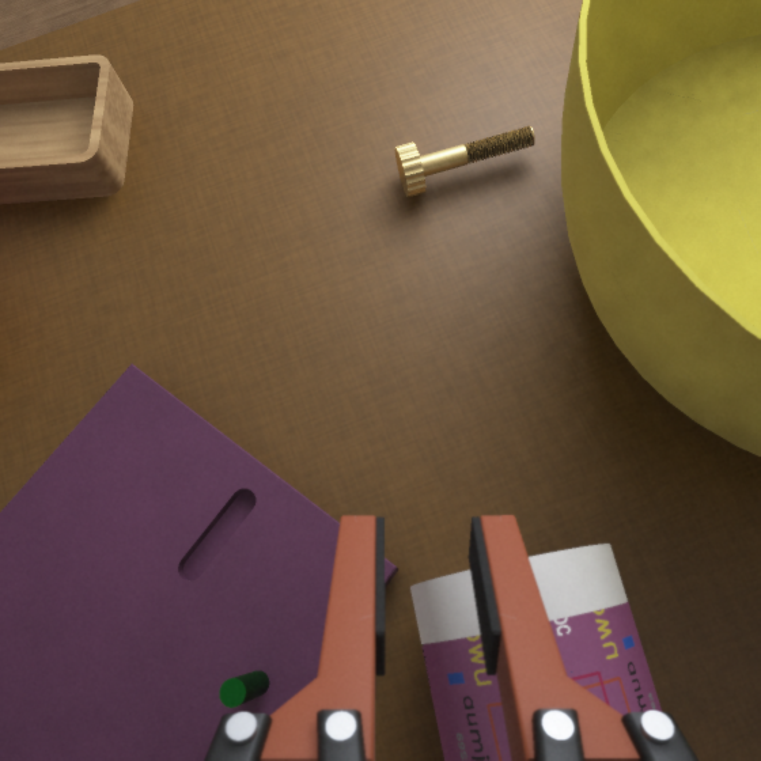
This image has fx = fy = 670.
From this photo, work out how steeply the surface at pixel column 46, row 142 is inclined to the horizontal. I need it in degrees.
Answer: 0°
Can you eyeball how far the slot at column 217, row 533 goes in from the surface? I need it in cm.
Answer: 0.5 centimeters
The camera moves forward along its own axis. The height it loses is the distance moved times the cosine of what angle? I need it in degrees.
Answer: 20°
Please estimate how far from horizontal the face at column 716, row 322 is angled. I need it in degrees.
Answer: 90°
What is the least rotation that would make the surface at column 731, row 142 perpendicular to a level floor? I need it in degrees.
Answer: 90°
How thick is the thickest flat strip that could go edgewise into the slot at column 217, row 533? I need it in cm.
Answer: 0.8 centimeters
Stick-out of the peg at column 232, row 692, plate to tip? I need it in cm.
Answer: 2.6 centimeters
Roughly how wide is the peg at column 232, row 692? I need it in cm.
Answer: 0.7 centimeters
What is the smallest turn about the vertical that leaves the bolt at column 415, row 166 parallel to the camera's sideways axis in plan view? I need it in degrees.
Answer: 15°
